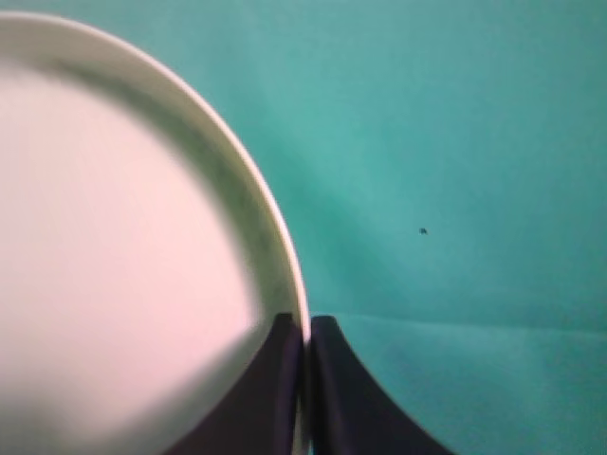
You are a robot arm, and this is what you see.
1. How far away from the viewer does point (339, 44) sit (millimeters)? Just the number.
228
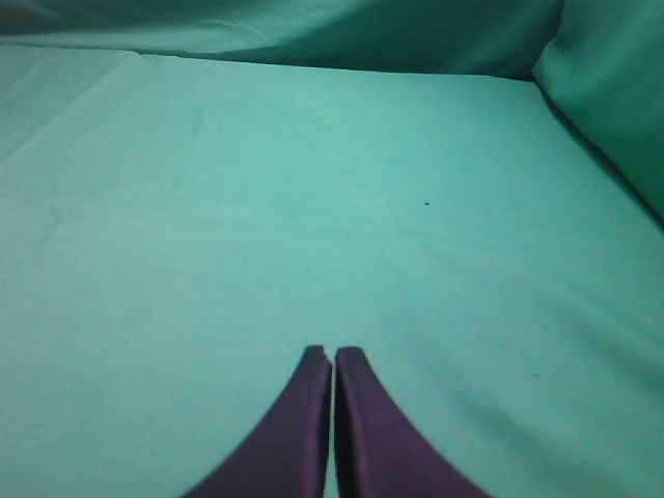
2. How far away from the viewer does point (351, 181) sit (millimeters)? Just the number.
448
